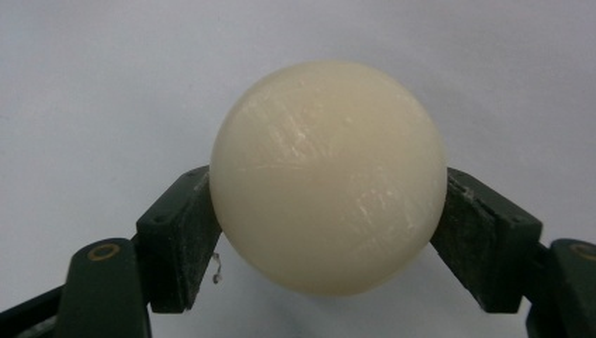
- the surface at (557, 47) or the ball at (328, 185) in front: The ball at (328, 185)
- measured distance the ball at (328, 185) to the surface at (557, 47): 5 in
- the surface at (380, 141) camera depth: 3 in
